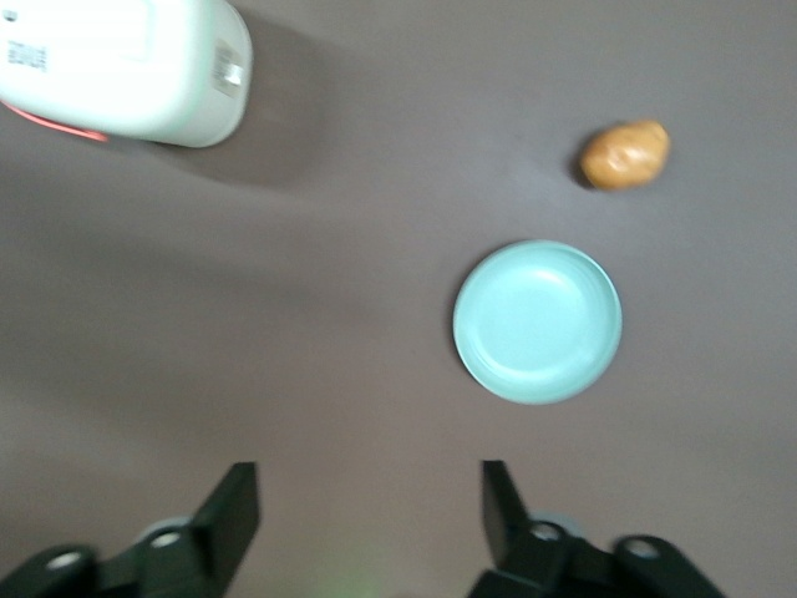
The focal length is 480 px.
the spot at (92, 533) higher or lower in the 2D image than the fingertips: lower
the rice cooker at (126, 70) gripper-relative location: 215 millimeters left, then 207 millimeters up, then 254 millimeters forward
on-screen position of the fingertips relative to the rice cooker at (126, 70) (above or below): below
